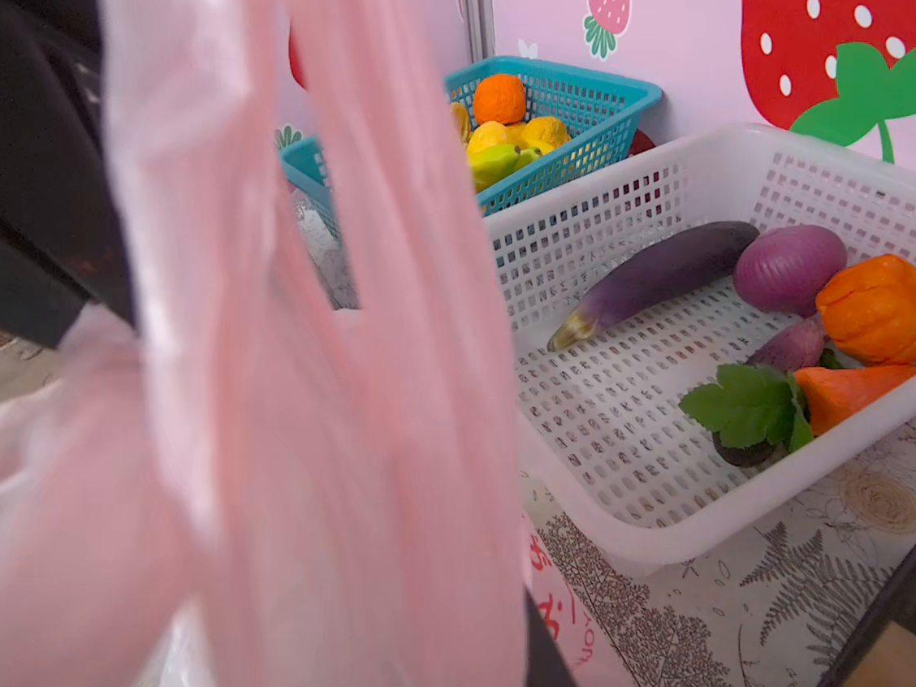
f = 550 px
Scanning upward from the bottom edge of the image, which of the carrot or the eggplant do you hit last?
the eggplant

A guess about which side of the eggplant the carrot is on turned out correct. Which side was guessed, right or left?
right

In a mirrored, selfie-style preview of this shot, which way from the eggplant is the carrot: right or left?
left

